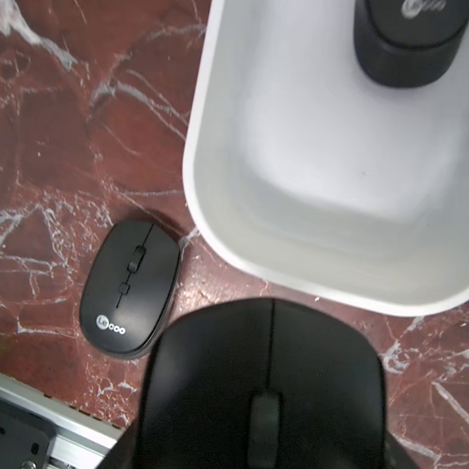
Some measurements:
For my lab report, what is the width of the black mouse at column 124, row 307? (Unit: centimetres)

5.6 cm

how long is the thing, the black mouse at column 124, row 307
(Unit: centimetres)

8.7 cm

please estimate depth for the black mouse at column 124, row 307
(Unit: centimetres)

21.1 cm

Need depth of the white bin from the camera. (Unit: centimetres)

21.3 cm

